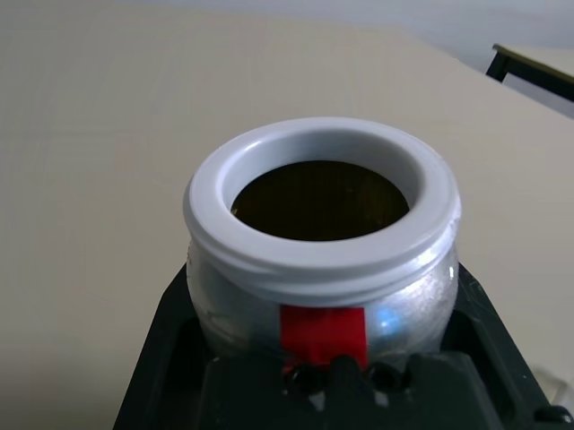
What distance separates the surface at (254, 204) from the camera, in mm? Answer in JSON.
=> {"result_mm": 95}
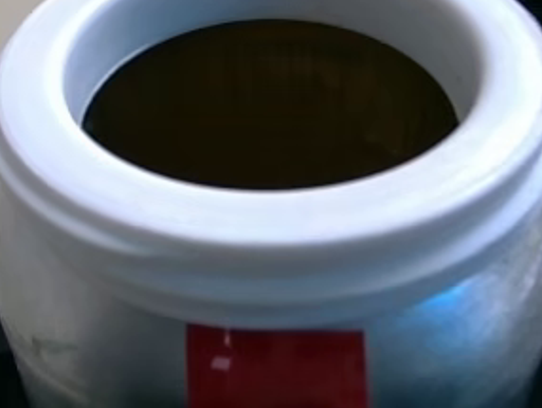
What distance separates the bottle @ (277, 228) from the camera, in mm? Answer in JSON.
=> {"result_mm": 57}
